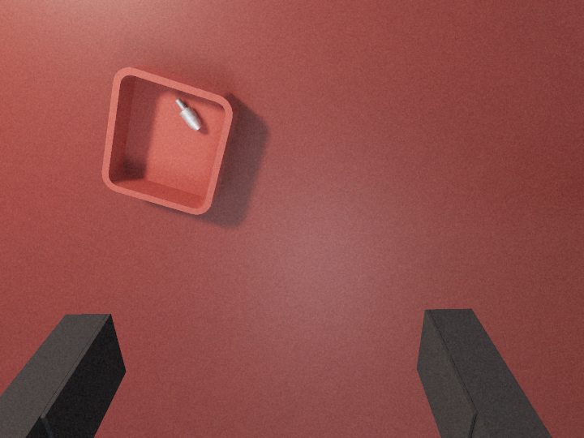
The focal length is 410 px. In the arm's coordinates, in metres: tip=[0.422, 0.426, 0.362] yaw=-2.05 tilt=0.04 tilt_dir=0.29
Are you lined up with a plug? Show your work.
Plug: at (189, 115)
Going straight down, the gripper lands at: (295, 139)
Error right in the image ≈ -0.095 m
Error up in the image ≈ 0.026 m
Image right, in the arm's axes = (cos(yaw), sin(yaw)) = (cos(-2.05), sin(-2.05)) = (-0.461, -0.887)
Image up, in the arm's axes = (-sin(yaw), cos(yaw)) = (0.887, -0.461)
Move = error right · image right + error up · image up = -0.095 · (-0.461, -0.887) + 0.026 · (0.887, -0.461) = (0.067, 0.072) m
Goal = tip + move = (0.422, 0.426) + (0.067, 0.072) = (0.489, 0.498) m
Length of the move = √(0.067² + 0.072²) = 0.098 m
Lined up (within 0.02 m)? 0.098 ≥ 0.02, so no
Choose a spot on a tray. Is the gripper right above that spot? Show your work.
Tray: at (165, 140)
Going straight down, the gripper lands at: (295, 139)
Error right in the image ≈ -0.123 m
Error up in the image ≈ 0.001 m
Image right, in the arm's axes = (cos(yaw), sin(yaw)) = (cos(-2.05), sin(-2.05)) = (-0.461, -0.887)
Image up, in the arm's axes = (-sin(yaw), cos(yaw)) = (0.887, -0.461)
Move = error right · image right + error up · image up = -0.123 · (-0.461, -0.887) + 0.001 · (0.887, -0.461) = (0.058, 0.109) m
Goal = tip + move = (0.422, 0.426) + (0.058, 0.109) = (0.480, 0.535) m
Length of the move = √(0.058² + 0.109²) = 0.123 m
Lined up (within 0.02 m)? 0.123 ≥ 0.02, so no
